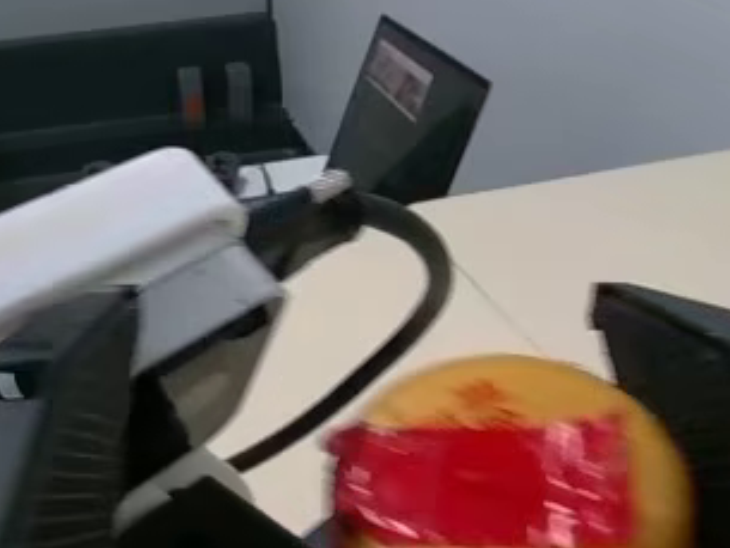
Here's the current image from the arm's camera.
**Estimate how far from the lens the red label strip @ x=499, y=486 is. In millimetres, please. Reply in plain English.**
The camera sees the red label strip @ x=499, y=486 at a depth of 79 millimetres.

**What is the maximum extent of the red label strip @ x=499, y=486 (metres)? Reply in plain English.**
The length of the red label strip @ x=499, y=486 is about 0.025 metres.

